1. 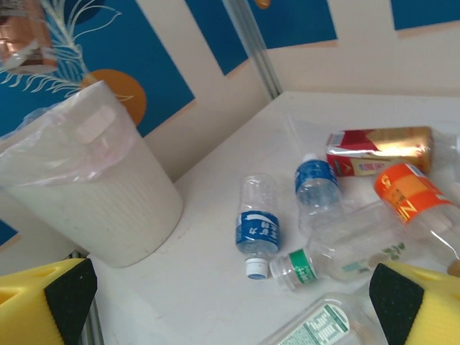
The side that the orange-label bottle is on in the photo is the right.
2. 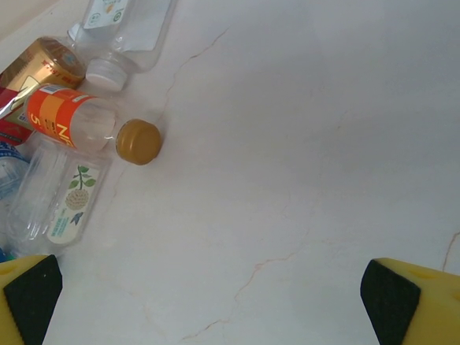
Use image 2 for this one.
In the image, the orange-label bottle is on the left.
